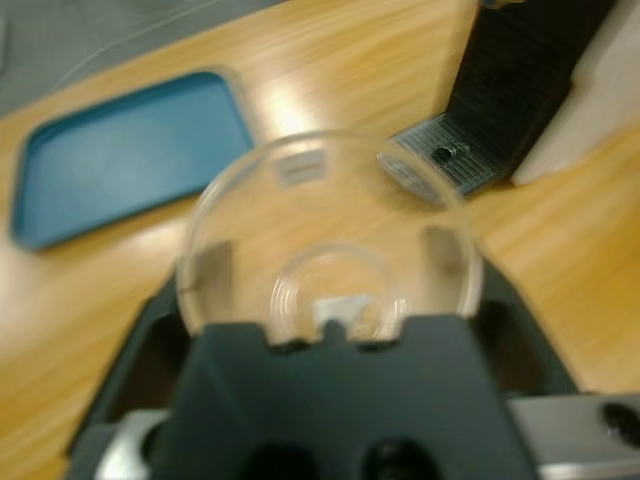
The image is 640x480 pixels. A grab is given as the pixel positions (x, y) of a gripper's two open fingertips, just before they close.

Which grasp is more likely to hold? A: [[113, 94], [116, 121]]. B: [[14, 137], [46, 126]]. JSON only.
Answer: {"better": "A", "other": "slips"}

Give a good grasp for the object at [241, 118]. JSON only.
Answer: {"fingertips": [[5, 180], [40, 168]]}

